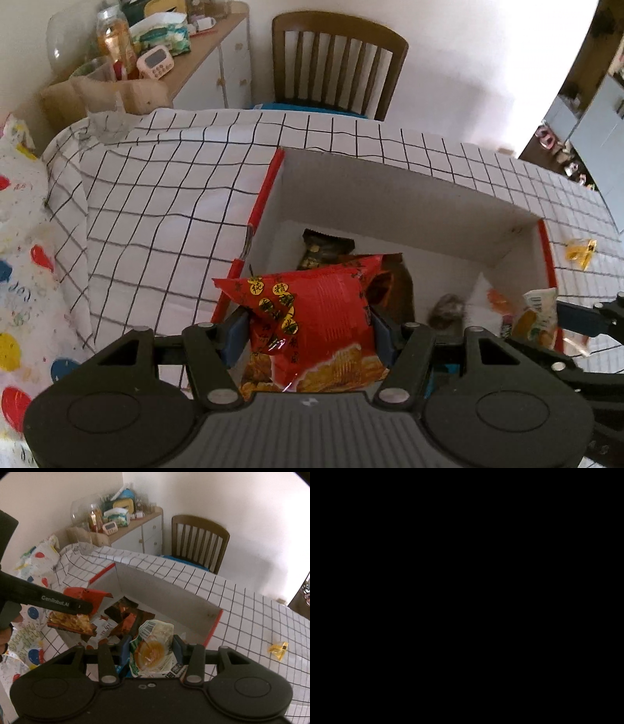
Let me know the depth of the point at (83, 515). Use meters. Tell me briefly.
The camera is 0.583 m from the point at (83, 515).

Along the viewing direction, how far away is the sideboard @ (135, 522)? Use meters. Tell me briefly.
I'd say 0.757 m.

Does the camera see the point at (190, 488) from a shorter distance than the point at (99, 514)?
No

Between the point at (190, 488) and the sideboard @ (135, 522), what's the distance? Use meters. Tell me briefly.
About 0.451 m apart.

